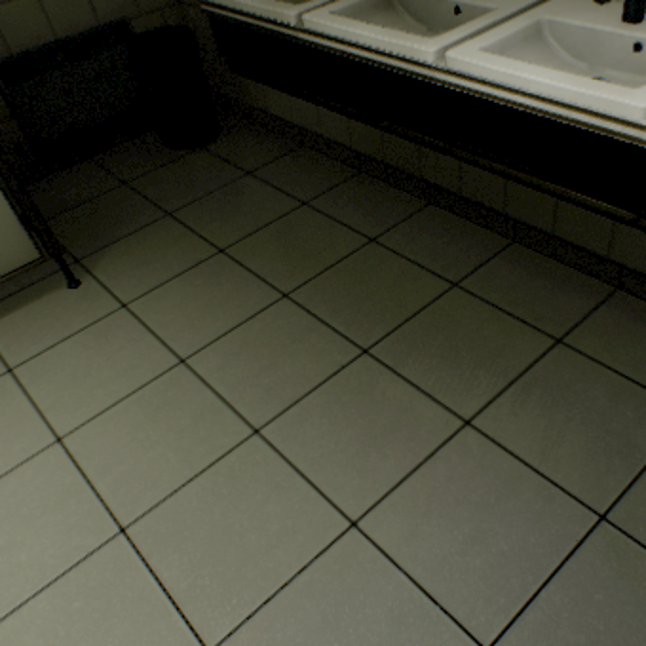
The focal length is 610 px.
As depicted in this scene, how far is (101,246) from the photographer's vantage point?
123 inches

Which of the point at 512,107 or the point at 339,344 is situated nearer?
the point at 512,107

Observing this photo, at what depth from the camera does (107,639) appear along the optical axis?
5.39 feet

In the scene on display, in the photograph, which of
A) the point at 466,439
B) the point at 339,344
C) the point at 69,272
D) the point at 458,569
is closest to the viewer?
the point at 458,569

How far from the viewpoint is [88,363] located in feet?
8.15

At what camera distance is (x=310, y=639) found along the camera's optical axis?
1.54 meters

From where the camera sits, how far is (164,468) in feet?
6.67

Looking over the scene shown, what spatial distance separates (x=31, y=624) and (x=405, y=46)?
1.92 metres

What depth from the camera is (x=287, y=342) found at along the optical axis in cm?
237

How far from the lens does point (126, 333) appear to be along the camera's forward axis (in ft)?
8.48

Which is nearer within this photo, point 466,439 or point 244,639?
point 244,639

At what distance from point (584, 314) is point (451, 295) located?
514 millimetres

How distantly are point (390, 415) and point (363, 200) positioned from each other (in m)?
1.37

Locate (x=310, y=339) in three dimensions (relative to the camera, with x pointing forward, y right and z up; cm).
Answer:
(237, -4, -7)

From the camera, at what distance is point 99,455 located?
2.13 metres

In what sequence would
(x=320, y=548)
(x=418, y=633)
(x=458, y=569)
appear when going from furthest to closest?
(x=320, y=548), (x=458, y=569), (x=418, y=633)

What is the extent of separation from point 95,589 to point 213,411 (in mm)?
665

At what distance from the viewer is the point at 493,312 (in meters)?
2.30

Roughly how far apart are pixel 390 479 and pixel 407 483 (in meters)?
0.05

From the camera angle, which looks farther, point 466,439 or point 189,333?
point 189,333

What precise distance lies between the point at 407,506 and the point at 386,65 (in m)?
1.31

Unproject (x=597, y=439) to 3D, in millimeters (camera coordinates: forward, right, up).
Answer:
(1801, 859, -367)

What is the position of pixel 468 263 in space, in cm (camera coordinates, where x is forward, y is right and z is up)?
(254, 63, 25)
